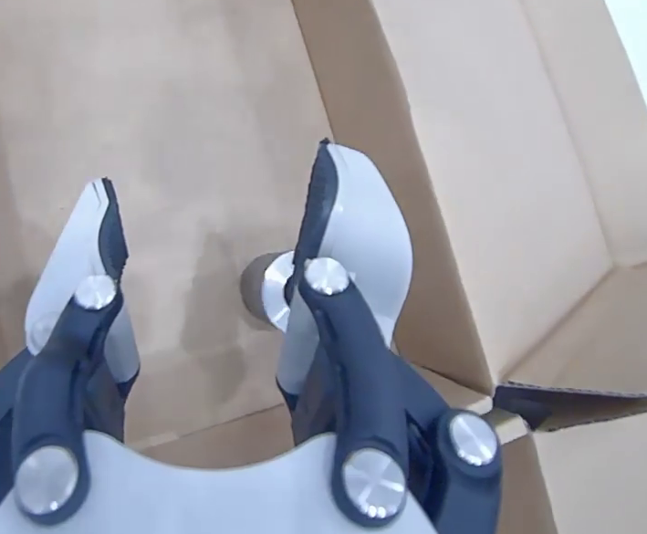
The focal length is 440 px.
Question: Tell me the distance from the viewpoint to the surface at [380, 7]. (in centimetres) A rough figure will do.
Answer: 20 centimetres

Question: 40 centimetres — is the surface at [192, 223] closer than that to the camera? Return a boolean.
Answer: true

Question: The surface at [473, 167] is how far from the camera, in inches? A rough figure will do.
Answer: 9 inches

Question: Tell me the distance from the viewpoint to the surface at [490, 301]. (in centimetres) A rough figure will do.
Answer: 22 centimetres

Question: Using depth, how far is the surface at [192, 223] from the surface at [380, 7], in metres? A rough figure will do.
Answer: 0.15 metres

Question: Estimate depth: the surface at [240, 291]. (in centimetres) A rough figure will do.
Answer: 24 centimetres

